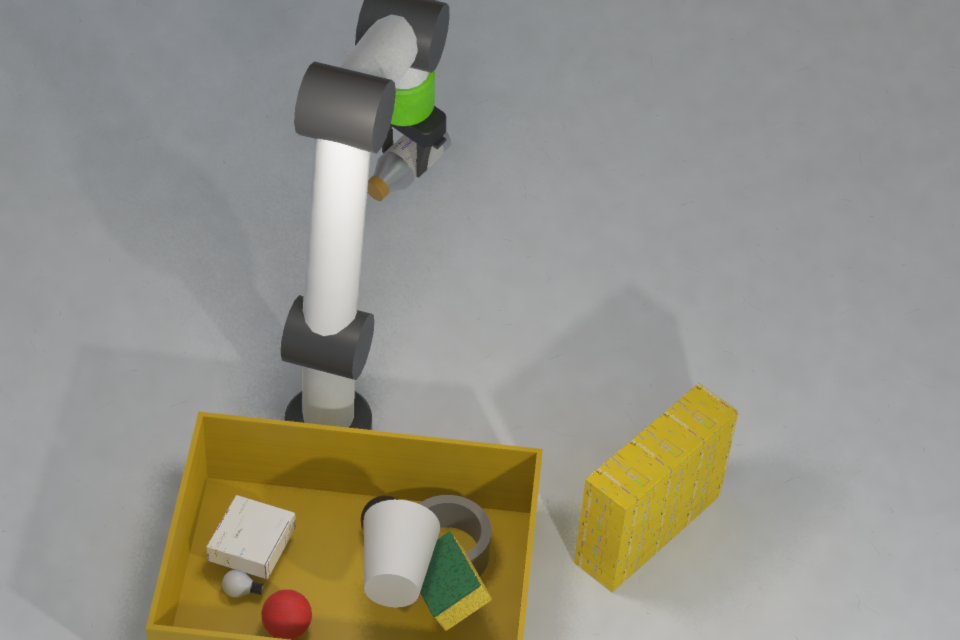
**Depth estimate for the cup at (397, 550), please. In centimetres, please.**
234

**Distance of the box at (654, 487) from the lens? In centimetres, please.**
240

**Please tell me the depth of the bottle at (399, 167) as seen from the camera. In centimetres, please.**
263

**Find which of point (426, 634) and point (131, 13) lies farther from the camera.**
point (131, 13)

**is point (461, 518) further away than 530 cm from cam
Yes or no?**
No

**Is point (871, 345) nearer to the camera than point (340, 214), or the other way round?**
point (340, 214)

**What depth does the camera see point (469, 379) at? In centimetres, please.**
269

